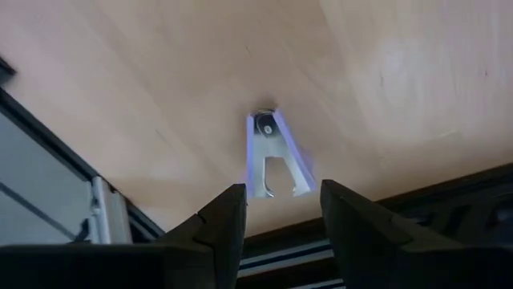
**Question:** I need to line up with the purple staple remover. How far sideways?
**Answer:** 0.002 m to the left, approximately.

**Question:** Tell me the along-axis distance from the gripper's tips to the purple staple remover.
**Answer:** Approximately 0.056 m.

